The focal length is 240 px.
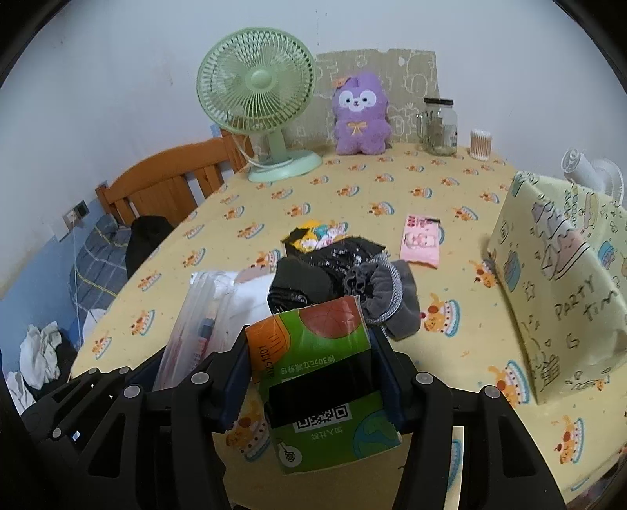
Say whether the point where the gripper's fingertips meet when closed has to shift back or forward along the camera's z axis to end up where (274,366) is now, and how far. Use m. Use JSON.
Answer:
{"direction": "back", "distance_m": 0.035}

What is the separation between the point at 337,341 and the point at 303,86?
1.476 feet

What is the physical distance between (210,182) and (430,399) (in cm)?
85.6

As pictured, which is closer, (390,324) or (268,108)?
(390,324)

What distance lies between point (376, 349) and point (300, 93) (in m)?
0.452

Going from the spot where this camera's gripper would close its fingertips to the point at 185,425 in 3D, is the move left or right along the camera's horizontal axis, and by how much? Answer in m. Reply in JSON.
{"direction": "left", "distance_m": 0.038}

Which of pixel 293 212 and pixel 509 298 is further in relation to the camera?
pixel 293 212

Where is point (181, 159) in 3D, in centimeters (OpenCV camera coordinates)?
(-45.5, -38.8, 69.4)

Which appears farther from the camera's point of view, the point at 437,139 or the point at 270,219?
the point at 437,139

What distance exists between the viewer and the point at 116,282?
66.2 cm

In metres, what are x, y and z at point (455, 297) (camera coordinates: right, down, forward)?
(0.124, 0.023, 0.181)

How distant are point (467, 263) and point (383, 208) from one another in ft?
0.459

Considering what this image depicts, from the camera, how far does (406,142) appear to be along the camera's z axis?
568 mm

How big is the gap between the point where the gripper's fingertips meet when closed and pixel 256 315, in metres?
0.050

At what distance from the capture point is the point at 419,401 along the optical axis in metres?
0.068

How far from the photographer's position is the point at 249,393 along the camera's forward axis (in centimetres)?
15.4

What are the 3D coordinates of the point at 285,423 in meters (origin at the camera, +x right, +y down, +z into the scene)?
(-0.011, 0.062, 0.084)

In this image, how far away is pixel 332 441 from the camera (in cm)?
7.9

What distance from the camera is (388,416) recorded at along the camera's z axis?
0.077 m

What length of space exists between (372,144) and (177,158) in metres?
0.655

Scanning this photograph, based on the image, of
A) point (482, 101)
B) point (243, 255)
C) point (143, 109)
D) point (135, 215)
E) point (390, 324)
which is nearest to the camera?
point (390, 324)

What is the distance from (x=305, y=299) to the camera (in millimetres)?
140

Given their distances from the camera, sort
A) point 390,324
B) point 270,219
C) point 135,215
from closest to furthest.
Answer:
point 390,324 → point 270,219 → point 135,215

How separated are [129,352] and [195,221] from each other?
0.268 m

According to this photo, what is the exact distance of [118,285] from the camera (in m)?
0.654

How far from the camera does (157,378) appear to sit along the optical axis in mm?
108

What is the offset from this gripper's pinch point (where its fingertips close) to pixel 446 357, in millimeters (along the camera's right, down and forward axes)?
(95, 26, 15)
